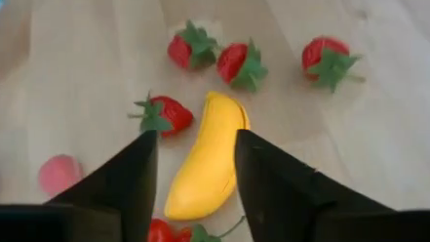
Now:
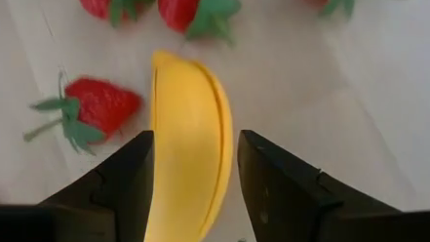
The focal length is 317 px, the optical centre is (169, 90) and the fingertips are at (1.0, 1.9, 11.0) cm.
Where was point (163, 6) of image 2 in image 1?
[220, 64]
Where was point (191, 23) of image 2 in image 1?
[236, 76]
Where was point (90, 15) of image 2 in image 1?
[172, 63]
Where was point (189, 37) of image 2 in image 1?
[232, 87]
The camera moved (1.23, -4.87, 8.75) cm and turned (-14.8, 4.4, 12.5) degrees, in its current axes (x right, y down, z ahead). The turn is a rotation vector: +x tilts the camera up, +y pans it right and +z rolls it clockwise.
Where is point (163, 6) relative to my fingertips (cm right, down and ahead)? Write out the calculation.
In image 1: (220, 64)
Lens distortion: small
Without the rotation = (220, 64) rotated by (14.8, -4.4, -12.5) degrees = (181, -30)
Disparity in y = -30 − 6 = -36 px
Pixels from centre = -30 − 90 = -120 px
Depth = (focal length × move down − pixels from centre × move ahead) / disparity = (317 × (-4.87) − (-120) × 8.75) / (-36) = (-1543.79 − (-1050)) / (-36) = -493.79 / (-36) = 13.7 cm
Right of the camera = (x − centre x) × depth / focal length = (163 − 169) × 13.7 / 317 = -0.3 cm
Down from the camera = (y − centre y) × depth / focal length = (6 − 90) × 13.7 / 317 = -3.6 cm
Offset = (right, down, depth) − fingertips = (-0.3, -3.6, 13.7) − (1.0, 1.9, 11.0) = (-1.3, -5.5, 2.7) cm
Between the fingers? no
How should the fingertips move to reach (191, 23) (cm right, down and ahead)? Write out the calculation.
In image 1: (236, 76)
Lens distortion: small
Without the rotation = (236, 76) rotated by (14.8, -4.4, -12.5) degrees = (200, -20)
Disparity in y = -20 − 23 = -43 px
Pixels from centre = -20 − 90 = -110 px
Depth = (focal length × move down − pixels from centre × move ahead) / disparity = (317 × (-4.87) − (-110) × 8.75) / (-43) = (-1543.79 − (-962.5)) / (-43) = -581.29 / (-43) = 13.5 cm
Right of the camera = (x − centre x) × depth / focal length = (191 − 169) × 13.5 / 317 = 0.9 cm
Down from the camera = (y − centre y) × depth / focal length = (23 − 90) × 13.5 / 317 = -2.9 cm
Offset = (right, down, depth) − fingertips = (0.9, -2.9, 13.5) − (1.0, 1.9, 11.0) = (-0.1, -4.8, 2.5) cm
Between the fingers? no
